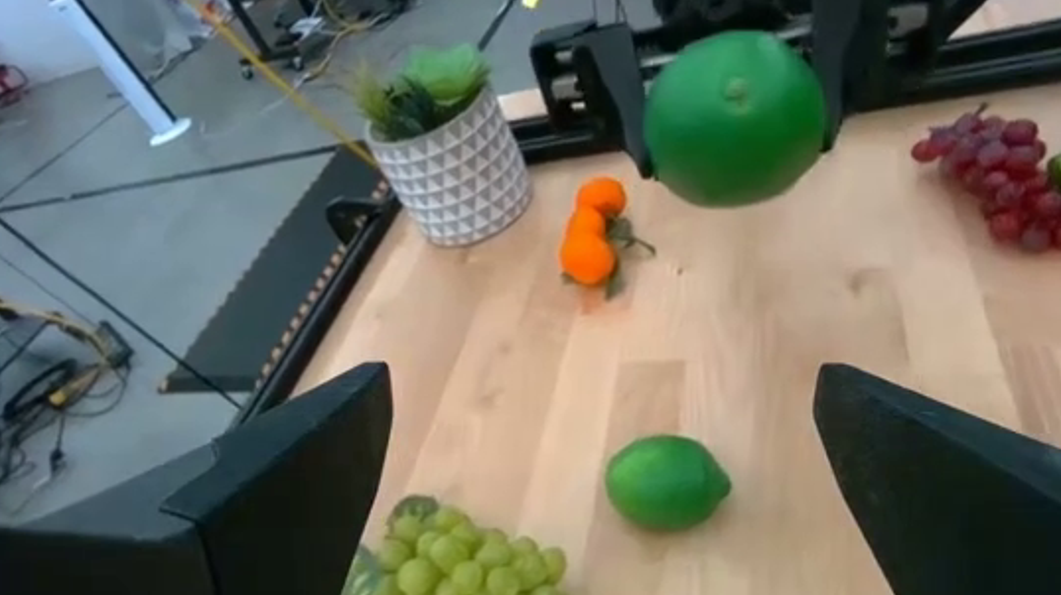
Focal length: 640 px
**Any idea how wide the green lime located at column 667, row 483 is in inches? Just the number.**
2.7

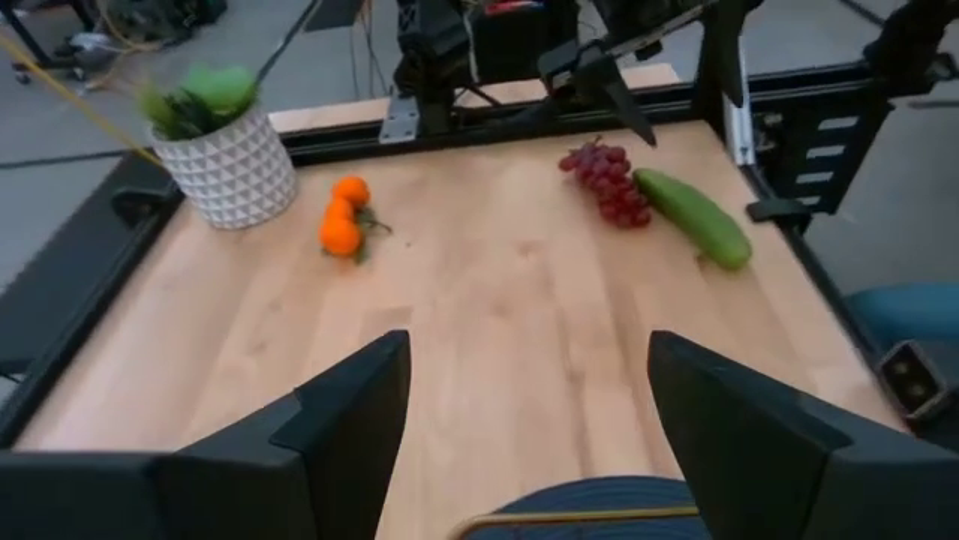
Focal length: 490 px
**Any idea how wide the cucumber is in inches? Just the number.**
1.5

